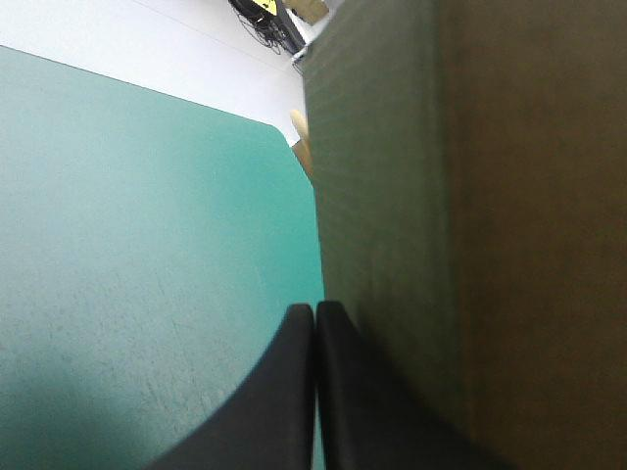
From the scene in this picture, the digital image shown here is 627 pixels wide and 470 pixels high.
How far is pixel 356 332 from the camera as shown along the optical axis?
0.10 meters

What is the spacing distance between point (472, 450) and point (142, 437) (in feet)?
1.29

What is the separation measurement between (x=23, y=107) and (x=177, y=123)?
23.3cm

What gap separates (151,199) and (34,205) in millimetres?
141

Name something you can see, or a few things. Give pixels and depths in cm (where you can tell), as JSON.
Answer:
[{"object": "tabletop", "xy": [148, 195], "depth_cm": 56.9}, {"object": "brown board", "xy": [510, 195]}]

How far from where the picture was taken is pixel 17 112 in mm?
493

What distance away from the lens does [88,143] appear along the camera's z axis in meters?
0.55

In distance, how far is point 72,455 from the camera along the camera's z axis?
344 mm

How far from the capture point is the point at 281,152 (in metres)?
0.94

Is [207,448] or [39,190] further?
[39,190]

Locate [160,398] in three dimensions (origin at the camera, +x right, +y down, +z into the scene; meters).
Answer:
(-0.129, 0.162, 0.422)

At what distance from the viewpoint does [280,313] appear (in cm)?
62.8

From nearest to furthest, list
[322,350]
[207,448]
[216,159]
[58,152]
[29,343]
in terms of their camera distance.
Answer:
[207,448]
[322,350]
[29,343]
[58,152]
[216,159]

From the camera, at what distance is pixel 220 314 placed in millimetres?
539

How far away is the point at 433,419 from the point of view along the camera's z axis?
69 mm

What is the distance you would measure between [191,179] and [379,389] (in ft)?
1.99

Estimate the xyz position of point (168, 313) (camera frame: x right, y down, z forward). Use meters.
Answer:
(-0.140, 0.102, 0.483)

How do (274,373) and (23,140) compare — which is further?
(23,140)
